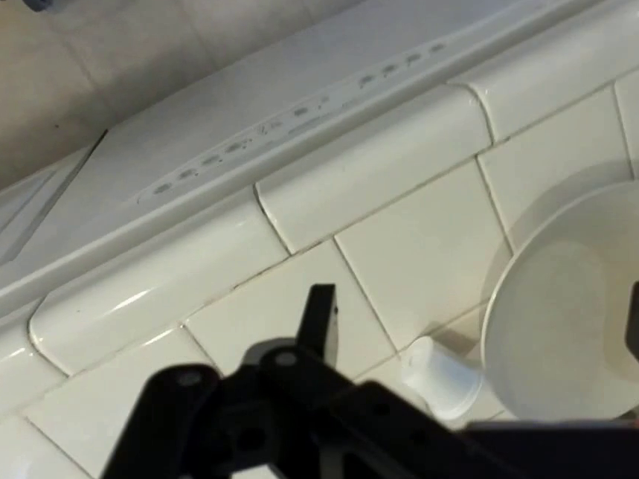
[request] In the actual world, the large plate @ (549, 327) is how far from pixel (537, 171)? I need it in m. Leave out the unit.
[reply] 0.125
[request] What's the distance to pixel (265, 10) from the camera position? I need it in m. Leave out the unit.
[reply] 1.145
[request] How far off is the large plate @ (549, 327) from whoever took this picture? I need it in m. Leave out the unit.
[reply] 0.405
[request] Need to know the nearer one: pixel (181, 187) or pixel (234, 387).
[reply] pixel (234, 387)
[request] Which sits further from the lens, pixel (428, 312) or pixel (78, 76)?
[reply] pixel (78, 76)
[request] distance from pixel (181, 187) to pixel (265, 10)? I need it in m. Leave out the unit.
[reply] 0.837
